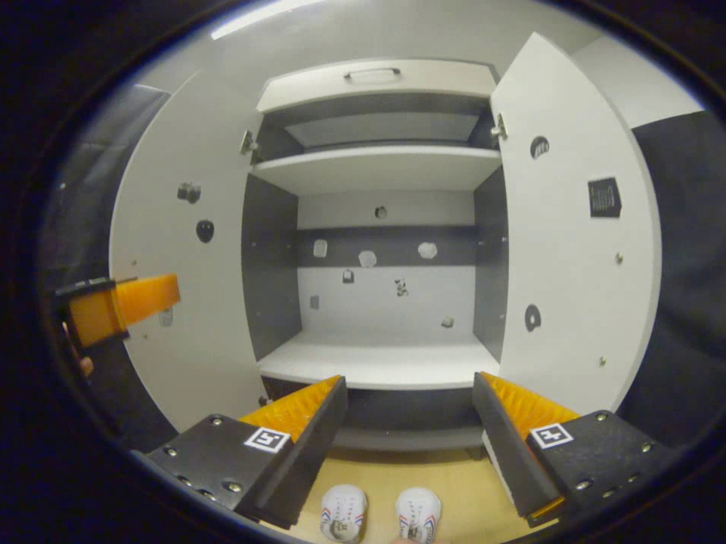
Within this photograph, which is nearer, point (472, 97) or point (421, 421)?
point (472, 97)

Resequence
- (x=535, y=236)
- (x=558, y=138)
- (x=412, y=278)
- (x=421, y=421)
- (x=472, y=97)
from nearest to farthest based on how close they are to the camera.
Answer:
(x=558, y=138), (x=535, y=236), (x=472, y=97), (x=421, y=421), (x=412, y=278)

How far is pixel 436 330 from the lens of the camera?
2.096 feet

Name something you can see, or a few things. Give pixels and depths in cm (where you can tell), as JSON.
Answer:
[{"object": "shoes", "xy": [418, 510]}, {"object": "shoe cabinet", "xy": [376, 362], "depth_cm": 48.1}]

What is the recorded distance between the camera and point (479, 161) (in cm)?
36.9

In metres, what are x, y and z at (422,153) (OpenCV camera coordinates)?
(0.093, -0.236, 0.366)

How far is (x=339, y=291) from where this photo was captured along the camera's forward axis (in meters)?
0.69

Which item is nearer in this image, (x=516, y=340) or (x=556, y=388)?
(x=556, y=388)

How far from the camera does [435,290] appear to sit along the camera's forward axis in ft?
2.07

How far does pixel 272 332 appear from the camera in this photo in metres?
0.54

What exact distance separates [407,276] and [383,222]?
180mm

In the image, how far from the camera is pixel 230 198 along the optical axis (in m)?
0.38

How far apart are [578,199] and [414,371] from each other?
16.58 inches

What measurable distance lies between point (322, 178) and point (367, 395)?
0.58 m

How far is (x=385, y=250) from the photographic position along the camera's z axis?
0.65m

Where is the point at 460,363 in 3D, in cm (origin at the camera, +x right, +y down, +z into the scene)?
(19.5, 21.7, 43.8)

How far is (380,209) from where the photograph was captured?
0.65 metres

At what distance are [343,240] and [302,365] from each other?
0.39m
